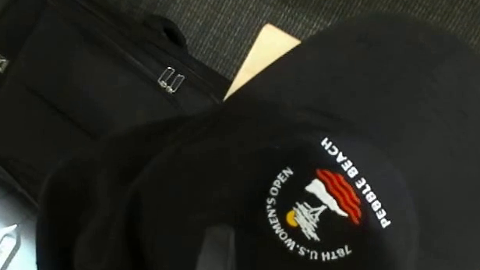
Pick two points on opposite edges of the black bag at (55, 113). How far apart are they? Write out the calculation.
Actual span: about 34.1 cm
Endpoints: (3, 170), (140, 22)
Apparent span = sqrt((140 - 3)^2 + (170 - 22)^2) = 202 px
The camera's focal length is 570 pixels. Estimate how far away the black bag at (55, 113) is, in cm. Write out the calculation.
Depth = focal length * actual span / apparent span = 570 * 34.1 / 202 = 96.2 cm
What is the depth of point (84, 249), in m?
0.297
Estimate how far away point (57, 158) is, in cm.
93.8
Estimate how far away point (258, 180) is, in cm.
27.3
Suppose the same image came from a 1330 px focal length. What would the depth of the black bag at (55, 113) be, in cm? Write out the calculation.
Depth = focal length * actual span / apparent span = 1330 * 34.1 / 202 = 224.5 cm
